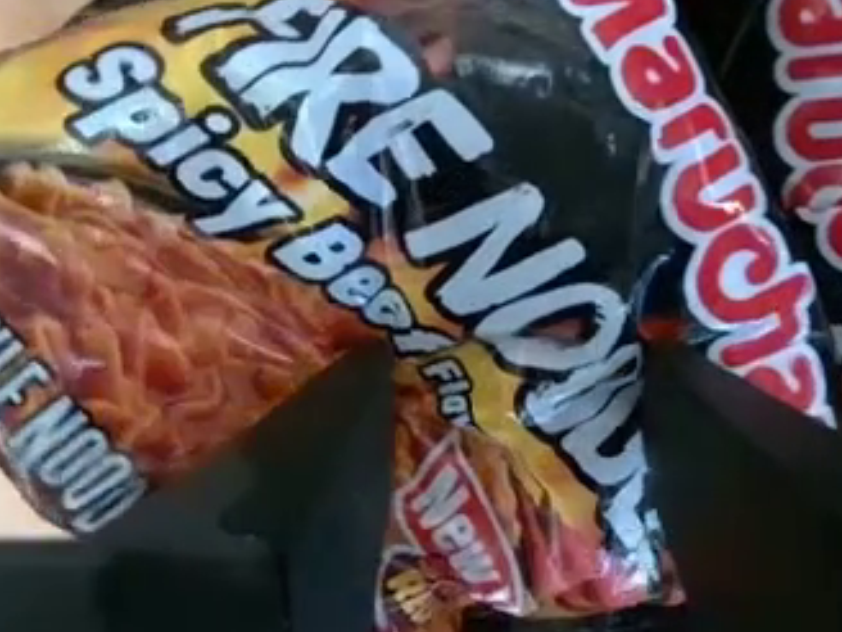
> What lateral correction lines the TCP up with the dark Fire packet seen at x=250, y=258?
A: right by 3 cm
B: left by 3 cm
B
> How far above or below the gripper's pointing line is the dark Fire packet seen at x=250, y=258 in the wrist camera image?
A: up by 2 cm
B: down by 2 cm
A
